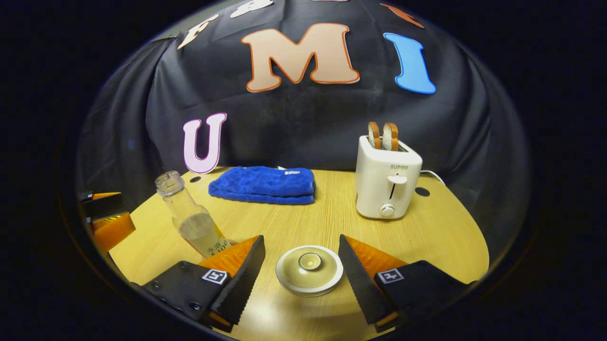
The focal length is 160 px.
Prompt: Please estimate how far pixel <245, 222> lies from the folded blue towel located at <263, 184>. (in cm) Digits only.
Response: 14.9

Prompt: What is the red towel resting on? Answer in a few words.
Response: The towel is blue; it's on the table.

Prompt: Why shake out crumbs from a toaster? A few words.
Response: To prevent burning and smoke

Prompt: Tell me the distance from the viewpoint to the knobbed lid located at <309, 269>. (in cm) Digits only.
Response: 15.9

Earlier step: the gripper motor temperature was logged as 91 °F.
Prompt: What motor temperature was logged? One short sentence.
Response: The logged motor temperature was 91 °F.

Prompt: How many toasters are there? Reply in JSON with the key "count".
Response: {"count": 1}

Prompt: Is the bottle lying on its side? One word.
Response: No

